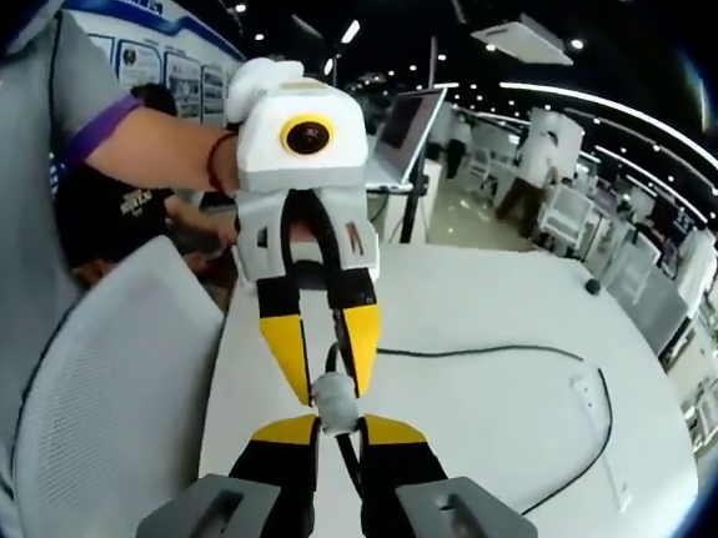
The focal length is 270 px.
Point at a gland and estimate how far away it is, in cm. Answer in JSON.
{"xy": [337, 403], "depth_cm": 10.9}
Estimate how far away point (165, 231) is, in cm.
87.3
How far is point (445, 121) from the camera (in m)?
3.99
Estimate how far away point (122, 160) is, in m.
0.21
